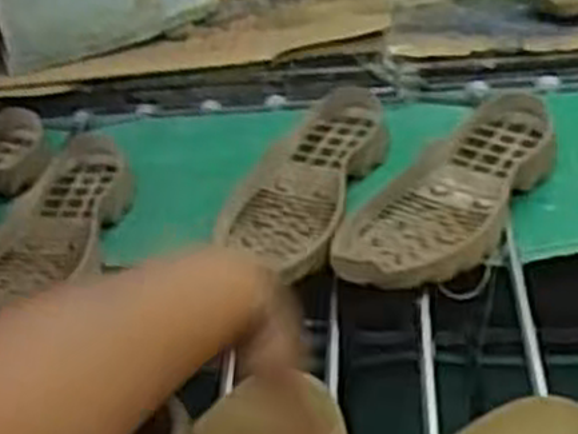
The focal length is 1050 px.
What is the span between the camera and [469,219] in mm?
864

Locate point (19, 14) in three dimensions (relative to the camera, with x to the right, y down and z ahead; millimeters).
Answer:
(-279, -210, 1071)

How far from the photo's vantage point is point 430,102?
3.527 ft

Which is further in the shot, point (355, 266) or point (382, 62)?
point (382, 62)

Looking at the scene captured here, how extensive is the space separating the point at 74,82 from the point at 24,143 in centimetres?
11.8

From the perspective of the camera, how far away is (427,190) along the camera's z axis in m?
0.896

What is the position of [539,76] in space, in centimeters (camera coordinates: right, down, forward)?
(25.4, -14.3, 108.5)

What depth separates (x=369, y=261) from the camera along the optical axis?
0.830 m

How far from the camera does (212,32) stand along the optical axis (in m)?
1.150

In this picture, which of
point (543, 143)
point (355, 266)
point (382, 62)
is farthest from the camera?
point (382, 62)

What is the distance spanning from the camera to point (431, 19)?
3.754ft

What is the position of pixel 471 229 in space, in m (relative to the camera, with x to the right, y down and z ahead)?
(0.147, 0.010, 0.855)

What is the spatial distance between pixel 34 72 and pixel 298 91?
28.1cm

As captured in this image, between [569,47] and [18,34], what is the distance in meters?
0.569

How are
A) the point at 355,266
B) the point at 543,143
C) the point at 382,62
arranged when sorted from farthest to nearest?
the point at 382,62
the point at 543,143
the point at 355,266

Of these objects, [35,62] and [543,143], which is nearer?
[543,143]

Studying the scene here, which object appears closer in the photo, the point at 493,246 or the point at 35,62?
the point at 493,246

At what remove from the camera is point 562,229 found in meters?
0.854

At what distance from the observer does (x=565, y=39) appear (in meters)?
1.097

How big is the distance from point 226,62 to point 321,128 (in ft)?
0.563

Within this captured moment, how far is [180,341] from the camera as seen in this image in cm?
39.0

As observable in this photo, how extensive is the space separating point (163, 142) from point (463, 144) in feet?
0.919

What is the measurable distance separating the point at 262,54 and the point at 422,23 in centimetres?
17.9
